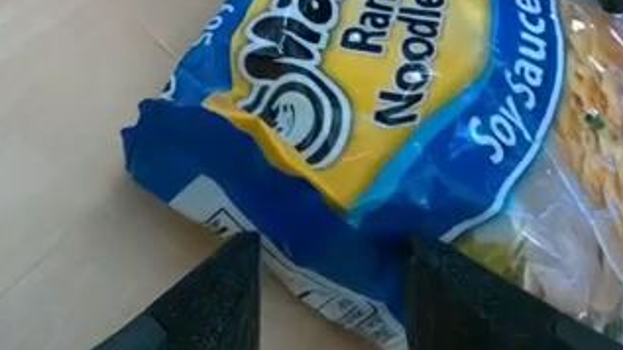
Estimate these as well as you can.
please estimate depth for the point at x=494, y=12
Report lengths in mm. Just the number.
144
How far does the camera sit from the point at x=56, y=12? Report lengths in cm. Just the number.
13
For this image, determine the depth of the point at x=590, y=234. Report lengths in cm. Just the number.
13
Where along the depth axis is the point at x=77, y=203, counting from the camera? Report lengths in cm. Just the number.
11
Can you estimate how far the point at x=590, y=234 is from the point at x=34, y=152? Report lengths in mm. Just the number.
109
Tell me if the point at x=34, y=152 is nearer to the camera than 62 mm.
No
